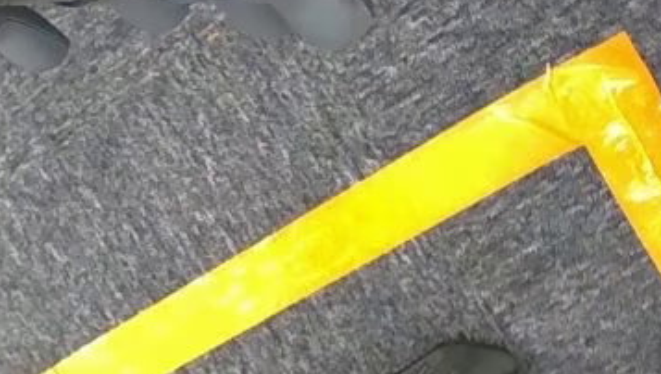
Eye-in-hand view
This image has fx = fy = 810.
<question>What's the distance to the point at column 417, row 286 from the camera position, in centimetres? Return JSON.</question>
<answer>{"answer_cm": 61.0}</answer>
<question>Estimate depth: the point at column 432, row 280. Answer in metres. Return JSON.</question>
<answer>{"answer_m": 0.609}</answer>
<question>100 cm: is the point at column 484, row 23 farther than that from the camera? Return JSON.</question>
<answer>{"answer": false}</answer>
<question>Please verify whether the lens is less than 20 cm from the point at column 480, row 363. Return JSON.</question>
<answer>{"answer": false}</answer>
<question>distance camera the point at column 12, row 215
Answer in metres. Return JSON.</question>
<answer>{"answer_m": 0.652}</answer>
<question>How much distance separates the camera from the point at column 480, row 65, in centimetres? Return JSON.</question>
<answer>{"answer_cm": 60.4}</answer>
